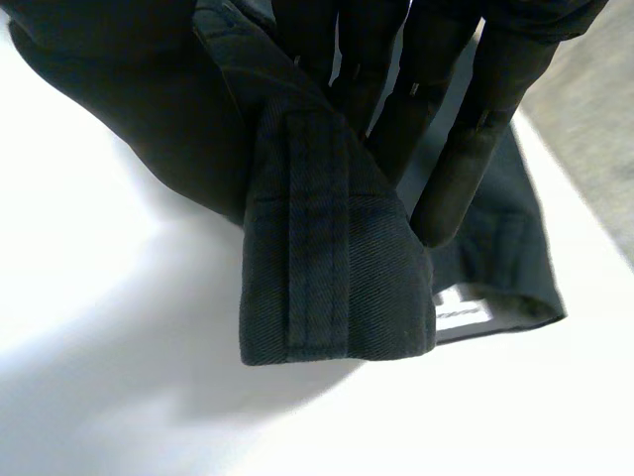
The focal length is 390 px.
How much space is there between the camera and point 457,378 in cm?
26.6

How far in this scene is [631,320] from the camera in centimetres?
50.4

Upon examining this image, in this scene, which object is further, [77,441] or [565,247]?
[565,247]

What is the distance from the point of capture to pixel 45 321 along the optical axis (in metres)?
0.15

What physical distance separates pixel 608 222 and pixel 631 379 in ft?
0.89

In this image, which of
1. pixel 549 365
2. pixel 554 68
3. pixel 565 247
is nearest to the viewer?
pixel 549 365

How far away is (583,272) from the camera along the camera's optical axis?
0.49 m

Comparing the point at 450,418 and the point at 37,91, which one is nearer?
the point at 37,91

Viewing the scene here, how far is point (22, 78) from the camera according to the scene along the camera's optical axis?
0.20 metres

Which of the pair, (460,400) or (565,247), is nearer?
(460,400)

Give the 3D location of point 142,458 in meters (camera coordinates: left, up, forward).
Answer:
(0.067, -0.087, 0.150)

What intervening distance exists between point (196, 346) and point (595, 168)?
2.141ft

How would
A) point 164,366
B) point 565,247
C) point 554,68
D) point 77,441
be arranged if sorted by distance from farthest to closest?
point 554,68 → point 565,247 → point 164,366 → point 77,441

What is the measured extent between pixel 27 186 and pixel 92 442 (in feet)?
0.37

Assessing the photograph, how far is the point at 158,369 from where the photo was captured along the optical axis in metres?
0.17

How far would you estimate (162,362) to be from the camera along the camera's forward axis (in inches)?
6.72

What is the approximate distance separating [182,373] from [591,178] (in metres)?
0.66

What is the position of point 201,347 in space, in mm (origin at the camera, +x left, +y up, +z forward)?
(53, -53, 183)

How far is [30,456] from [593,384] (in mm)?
435

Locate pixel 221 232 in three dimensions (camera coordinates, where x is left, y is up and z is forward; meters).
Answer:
(0.051, 0.001, 0.218)

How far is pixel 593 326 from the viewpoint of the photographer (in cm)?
42.7

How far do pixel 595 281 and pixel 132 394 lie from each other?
0.55 metres

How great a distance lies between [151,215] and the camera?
200 millimetres
